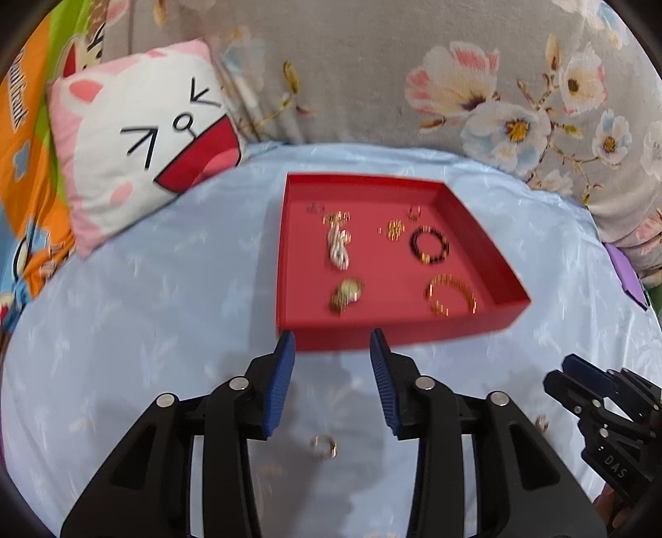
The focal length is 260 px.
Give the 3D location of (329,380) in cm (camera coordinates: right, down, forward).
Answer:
(-0.1, 8.8, 18.9)

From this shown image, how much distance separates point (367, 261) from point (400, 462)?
0.210 m

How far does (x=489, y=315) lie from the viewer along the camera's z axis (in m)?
0.192

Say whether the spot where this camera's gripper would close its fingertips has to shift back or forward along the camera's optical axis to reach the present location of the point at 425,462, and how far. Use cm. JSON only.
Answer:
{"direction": "back", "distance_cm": 8.5}

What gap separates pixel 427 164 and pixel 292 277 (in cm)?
36.6

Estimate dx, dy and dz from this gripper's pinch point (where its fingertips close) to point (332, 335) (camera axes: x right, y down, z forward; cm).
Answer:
(0.1, 1.4, 5.2)

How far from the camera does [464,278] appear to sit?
281 millimetres

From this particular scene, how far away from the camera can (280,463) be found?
0.452 ft

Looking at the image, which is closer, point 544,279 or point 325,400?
point 325,400

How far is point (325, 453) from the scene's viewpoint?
14.6cm

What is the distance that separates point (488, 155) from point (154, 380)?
67.9 cm

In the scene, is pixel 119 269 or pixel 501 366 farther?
pixel 119 269

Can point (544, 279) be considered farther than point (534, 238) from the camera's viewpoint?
No

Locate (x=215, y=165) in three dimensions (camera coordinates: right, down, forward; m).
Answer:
(-0.199, -0.178, 0.380)

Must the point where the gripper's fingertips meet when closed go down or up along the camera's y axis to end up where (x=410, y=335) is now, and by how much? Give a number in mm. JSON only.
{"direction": "down", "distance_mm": 20}

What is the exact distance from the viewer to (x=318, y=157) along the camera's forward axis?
0.448 m

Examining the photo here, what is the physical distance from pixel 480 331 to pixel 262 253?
9.84 inches

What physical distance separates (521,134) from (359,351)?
558 millimetres

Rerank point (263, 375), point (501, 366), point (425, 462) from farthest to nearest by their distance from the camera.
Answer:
point (501, 366), point (263, 375), point (425, 462)

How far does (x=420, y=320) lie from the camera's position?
18.0 cm

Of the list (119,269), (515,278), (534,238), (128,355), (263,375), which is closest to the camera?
(263,375)

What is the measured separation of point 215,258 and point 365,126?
1.285 feet

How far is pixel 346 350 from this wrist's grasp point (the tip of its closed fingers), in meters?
0.081

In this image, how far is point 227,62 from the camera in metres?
0.363

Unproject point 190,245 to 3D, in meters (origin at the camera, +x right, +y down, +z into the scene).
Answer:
(-0.176, -0.029, 0.285)

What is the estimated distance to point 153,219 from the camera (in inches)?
12.63

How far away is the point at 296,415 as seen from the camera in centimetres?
16.6
